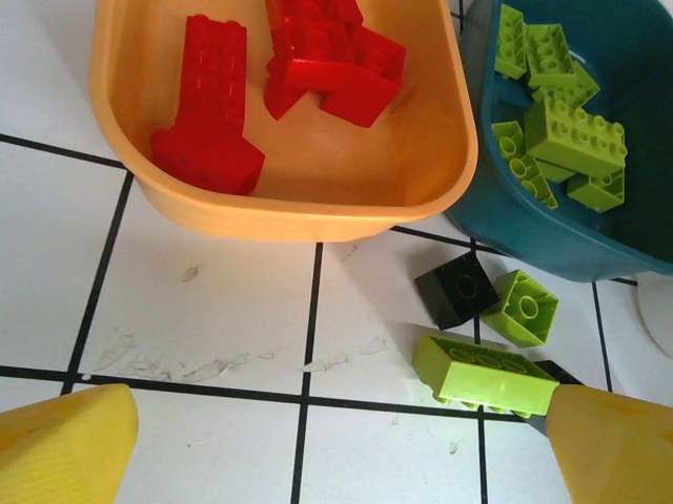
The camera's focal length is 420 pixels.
Determine which of the small lime brick seen at (521,308) and the black brick seen at (455,289) is farther from the gripper's fingertips and name it. Answer: small lime brick
In this gripper-camera shot, is the long lime brick seen at (484,375) positioned within 60 millimetres of the fingertips, measured point to point? Answer: no
